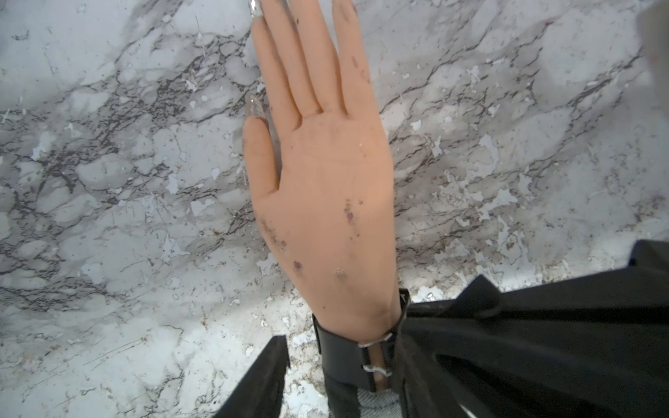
(1) Give the depth of the point at (166, 386) relative to the camera.
Solution: Somewhere near 16.6 cm.
(2) How far would I have to move to get from the point at (607, 251) to the point at (517, 201) in a straight line?
Solution: Around 6.6 cm, point to point.
(3) Give the depth of the point at (607, 251) relative to the camera.
Solution: 15.4 cm, roughly.
(4) depth of the point at (462, 26)
Solution: It's 15.6 cm away.
(5) How far does the camera sit from the point at (409, 192)?
Solution: It's roughly 15.8 cm from the lens.
(6) I'm checking: the point at (234, 333) further than 9.5 cm from the camera? Reply YES or NO.
Solution: YES.
(7) How much is the distance from the point at (166, 386) to the point at (462, 26)?
Solution: About 30.9 cm.
